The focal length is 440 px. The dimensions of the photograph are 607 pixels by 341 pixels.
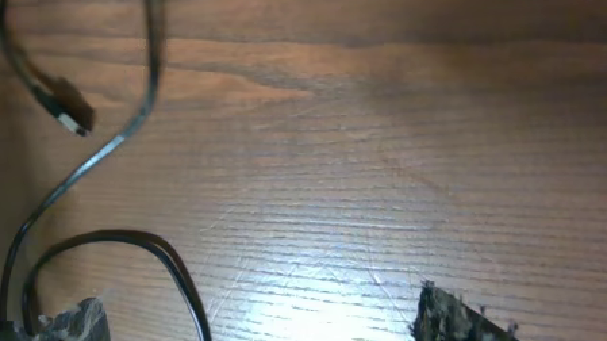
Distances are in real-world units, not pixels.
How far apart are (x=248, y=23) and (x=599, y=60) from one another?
0.138 m

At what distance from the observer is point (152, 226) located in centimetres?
22.6

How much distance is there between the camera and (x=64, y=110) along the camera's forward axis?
0.234 m

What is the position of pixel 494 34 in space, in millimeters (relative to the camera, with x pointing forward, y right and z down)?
(178, 72, -52)

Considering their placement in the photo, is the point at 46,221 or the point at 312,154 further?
the point at 46,221

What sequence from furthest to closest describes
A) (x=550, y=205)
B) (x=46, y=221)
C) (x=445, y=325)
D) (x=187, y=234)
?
(x=46, y=221)
(x=187, y=234)
(x=550, y=205)
(x=445, y=325)

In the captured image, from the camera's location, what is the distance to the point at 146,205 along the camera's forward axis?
22.6 centimetres

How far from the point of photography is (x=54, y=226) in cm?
24.5

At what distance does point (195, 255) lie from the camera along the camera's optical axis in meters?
0.220

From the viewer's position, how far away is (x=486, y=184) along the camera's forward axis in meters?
0.182

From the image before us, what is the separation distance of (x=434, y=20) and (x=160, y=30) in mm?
129

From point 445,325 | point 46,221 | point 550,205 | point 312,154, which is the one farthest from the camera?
point 46,221

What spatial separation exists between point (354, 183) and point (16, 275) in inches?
8.71

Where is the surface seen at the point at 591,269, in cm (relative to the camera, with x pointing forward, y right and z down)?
(17.4, 10.6, 3.7)

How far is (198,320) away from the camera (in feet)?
0.728

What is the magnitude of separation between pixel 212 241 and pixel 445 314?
14.5 centimetres

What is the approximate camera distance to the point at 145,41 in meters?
0.220

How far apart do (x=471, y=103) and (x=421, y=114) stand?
0.74 inches

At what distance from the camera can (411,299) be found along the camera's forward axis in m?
0.192

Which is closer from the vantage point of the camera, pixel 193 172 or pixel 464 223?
pixel 464 223

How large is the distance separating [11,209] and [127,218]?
0.090 meters

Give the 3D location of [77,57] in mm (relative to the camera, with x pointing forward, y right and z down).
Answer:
(232, -126, -63)

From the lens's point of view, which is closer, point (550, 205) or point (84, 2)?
point (550, 205)
